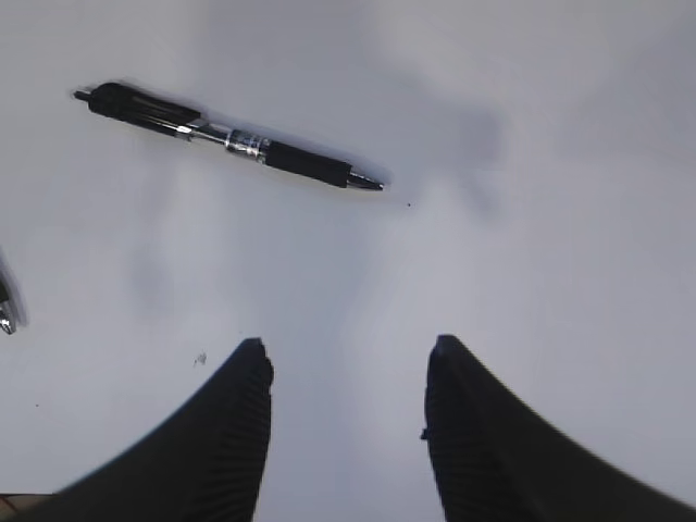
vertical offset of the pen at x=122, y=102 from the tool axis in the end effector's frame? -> up 30 millimetres
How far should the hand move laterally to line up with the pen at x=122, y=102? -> left 98 millimetres
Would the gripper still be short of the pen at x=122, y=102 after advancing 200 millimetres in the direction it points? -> no
